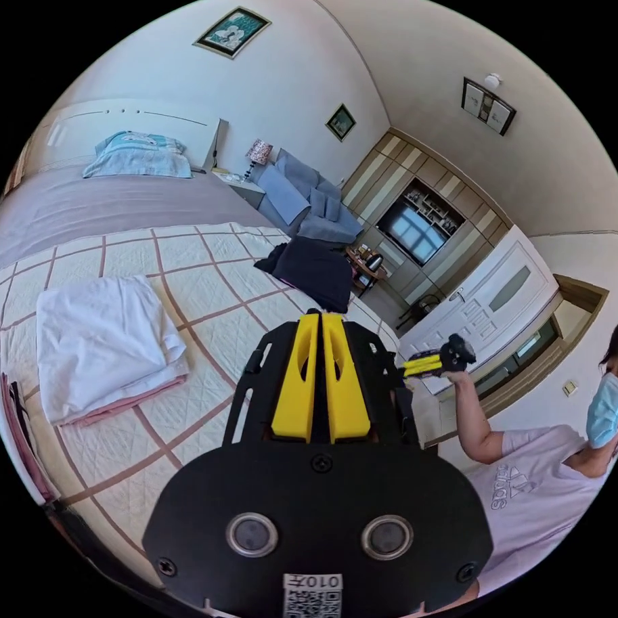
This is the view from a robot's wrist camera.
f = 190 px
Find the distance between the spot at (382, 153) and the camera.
2.760 m
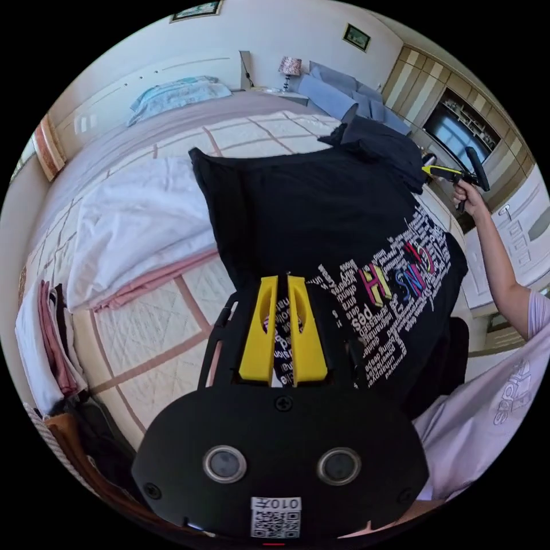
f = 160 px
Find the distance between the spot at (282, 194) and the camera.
0.253 m
